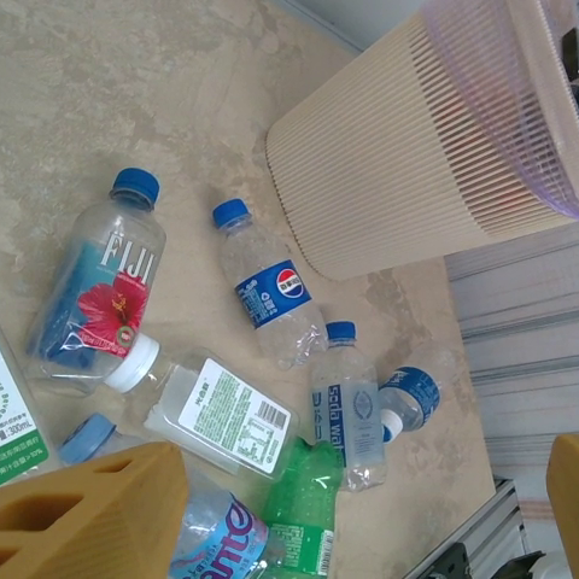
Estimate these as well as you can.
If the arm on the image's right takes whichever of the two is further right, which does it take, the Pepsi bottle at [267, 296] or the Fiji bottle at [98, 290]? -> the Pepsi bottle
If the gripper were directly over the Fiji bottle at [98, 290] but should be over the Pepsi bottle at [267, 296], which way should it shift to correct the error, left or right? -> right
